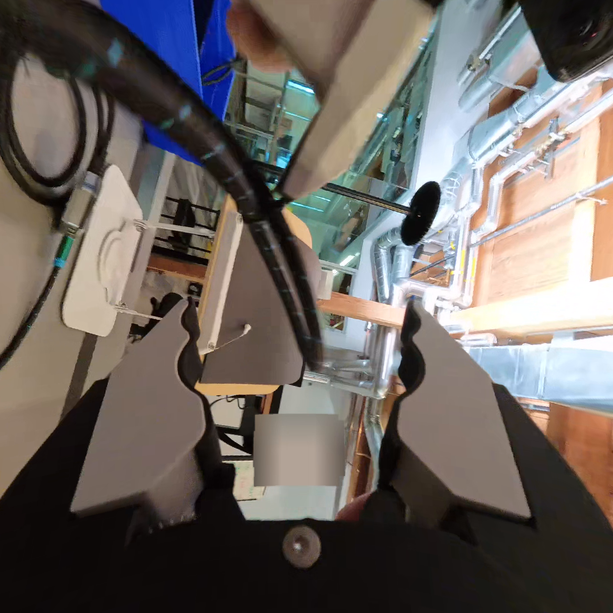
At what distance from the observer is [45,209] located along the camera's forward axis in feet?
1.046

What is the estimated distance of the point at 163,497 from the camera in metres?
0.059

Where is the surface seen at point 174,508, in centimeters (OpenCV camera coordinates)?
(-2.8, 4.3, 6.2)

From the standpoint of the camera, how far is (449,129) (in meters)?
3.718

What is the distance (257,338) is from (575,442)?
2.454 m

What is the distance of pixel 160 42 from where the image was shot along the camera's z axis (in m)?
0.373

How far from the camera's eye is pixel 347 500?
14.249 ft

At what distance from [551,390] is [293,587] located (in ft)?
6.982

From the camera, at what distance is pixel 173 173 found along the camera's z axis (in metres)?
3.212

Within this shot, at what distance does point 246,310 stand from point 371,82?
17.59 inches

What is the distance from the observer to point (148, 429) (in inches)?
2.75

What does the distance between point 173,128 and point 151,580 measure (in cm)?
9.2

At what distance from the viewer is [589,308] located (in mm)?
1892

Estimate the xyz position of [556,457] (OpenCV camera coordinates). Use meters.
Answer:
(0.054, 0.033, 0.067)

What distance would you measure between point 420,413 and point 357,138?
0.273 ft

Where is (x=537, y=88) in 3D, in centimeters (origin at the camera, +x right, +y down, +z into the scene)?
(185.4, -173.5, 274.2)

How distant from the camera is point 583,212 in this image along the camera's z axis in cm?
240.6

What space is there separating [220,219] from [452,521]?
1.542ft
